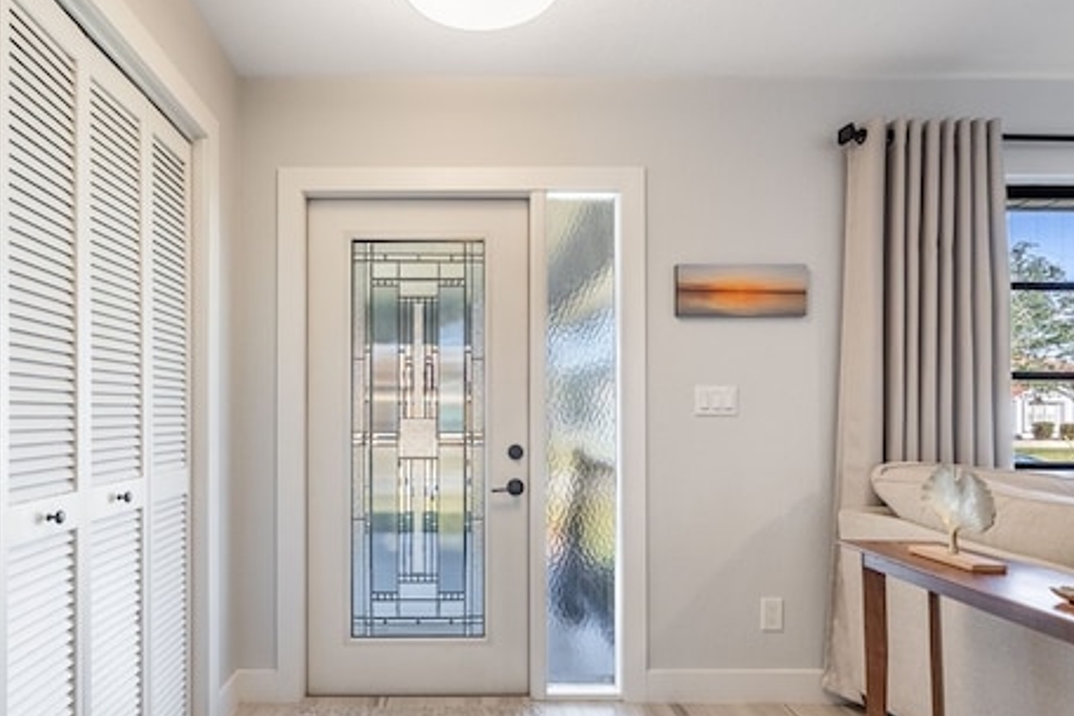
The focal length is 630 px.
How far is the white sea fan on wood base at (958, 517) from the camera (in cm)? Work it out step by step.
Endpoints: (958, 466), (958, 569)
True size ≈ 26.5 cm
Apparent size = 569 - 466 = 103 px
Depth = focal length × true size / apparent size = 630 × 26.5 / 103 = 162.1 cm
